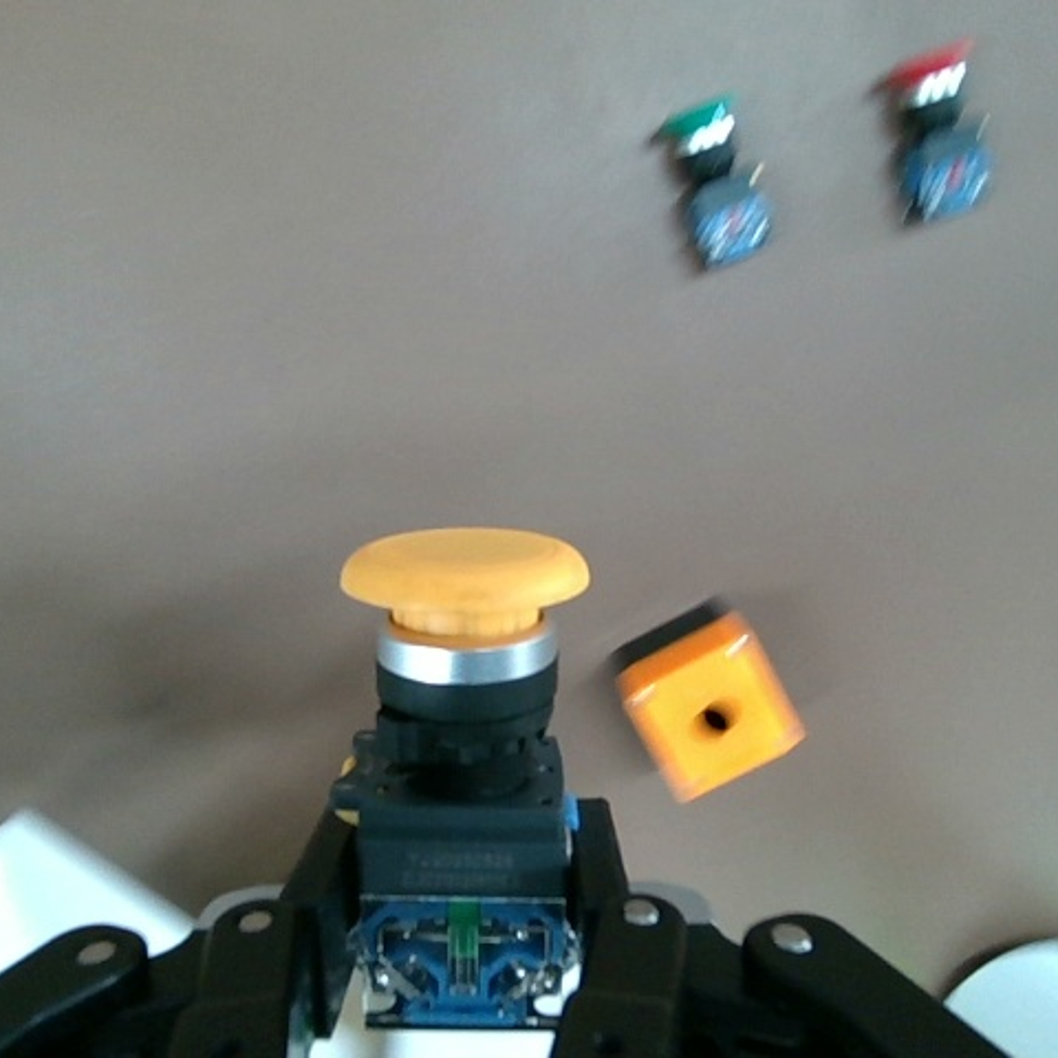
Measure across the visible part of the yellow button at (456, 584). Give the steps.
True size ≈ 4.1 cm
Opposite edges: (342, 584), (587, 584)
Size in the image = 587 - 342 = 245 px
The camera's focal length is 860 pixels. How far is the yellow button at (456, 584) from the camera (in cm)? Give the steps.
Depth = focal length · true size / size in the image = 860 · 4.1 / 245 = 14.4 cm
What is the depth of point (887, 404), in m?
0.499
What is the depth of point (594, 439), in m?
0.498
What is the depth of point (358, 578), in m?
0.141
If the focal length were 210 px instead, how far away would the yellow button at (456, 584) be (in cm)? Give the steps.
Depth = focal length · true size / size in the image = 210 · 4.1 / 245 = 3.5 cm
